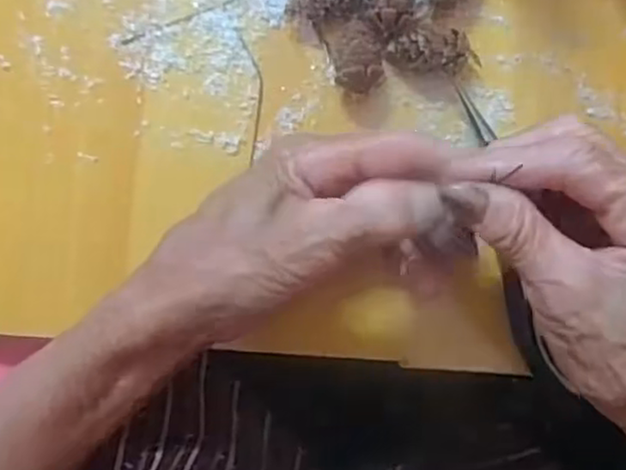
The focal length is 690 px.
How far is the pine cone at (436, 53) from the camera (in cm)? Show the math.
Endpoints: (384, 54), (477, 60)
True size ~ 4.3 cm
Size in the image = sqrt((477 - 384)**2 + (60 - 54)**2) = 93 px
Distance = focal length * true size / size in the image = 690 * 4.3 / 93 = 31.9 cm
